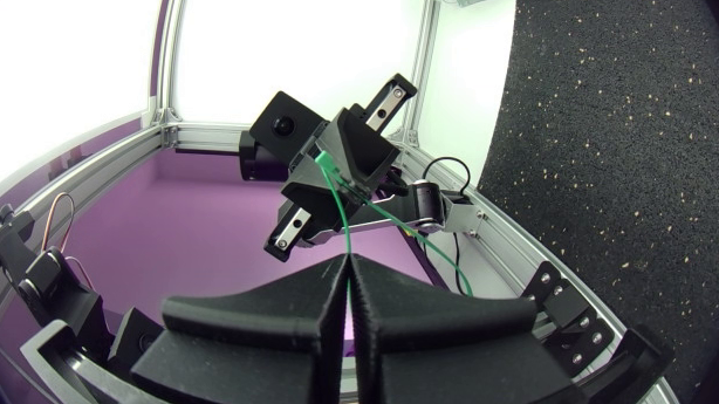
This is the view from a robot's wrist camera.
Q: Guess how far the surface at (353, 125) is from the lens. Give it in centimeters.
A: That's 16.7 cm.
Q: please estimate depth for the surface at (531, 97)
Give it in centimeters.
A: Roughly 34.3 cm.
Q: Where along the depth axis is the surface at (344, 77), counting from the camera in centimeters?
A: I'd estimate 70.1 cm.
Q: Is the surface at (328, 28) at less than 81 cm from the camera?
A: yes
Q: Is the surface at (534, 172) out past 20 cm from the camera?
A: yes
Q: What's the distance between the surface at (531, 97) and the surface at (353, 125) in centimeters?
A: Somewhere around 35.5 cm.
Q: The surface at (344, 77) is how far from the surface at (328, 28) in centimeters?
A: Somewhere around 15.5 cm.
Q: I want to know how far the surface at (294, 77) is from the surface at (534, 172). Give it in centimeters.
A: They're about 63.4 cm apart.
